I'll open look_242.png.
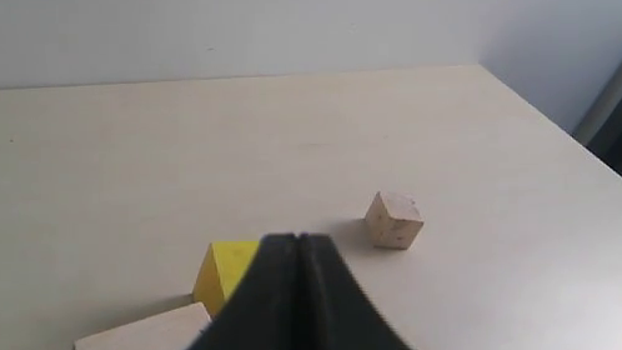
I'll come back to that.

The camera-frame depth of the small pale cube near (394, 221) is 23.4 inches.
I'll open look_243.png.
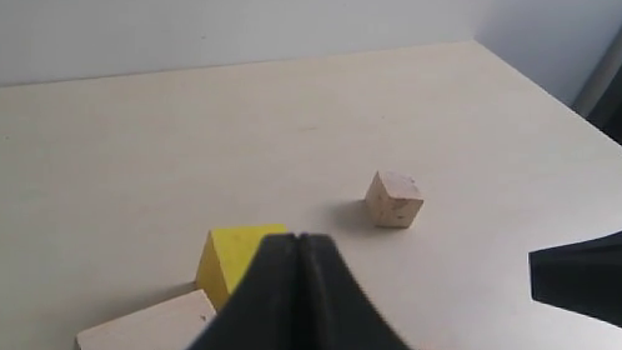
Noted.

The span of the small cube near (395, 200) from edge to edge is 2.3 inches.
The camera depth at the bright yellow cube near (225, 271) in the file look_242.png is 17.3 inches.
